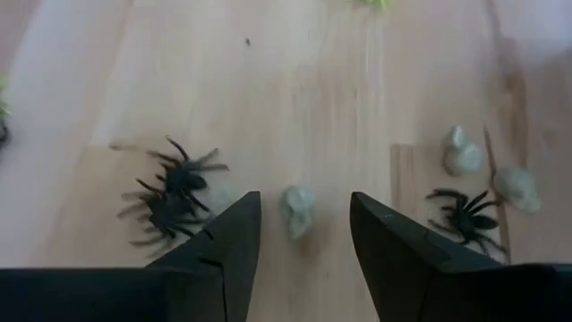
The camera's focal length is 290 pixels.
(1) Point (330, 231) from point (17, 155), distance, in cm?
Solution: Around 13.3 cm
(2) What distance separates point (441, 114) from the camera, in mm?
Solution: Around 131 mm
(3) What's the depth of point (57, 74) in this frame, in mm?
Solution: Around 132 mm
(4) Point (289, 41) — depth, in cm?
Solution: Around 14.1 cm
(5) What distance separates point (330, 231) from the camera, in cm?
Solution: Around 11.4 cm
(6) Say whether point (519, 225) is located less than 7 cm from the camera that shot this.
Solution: No
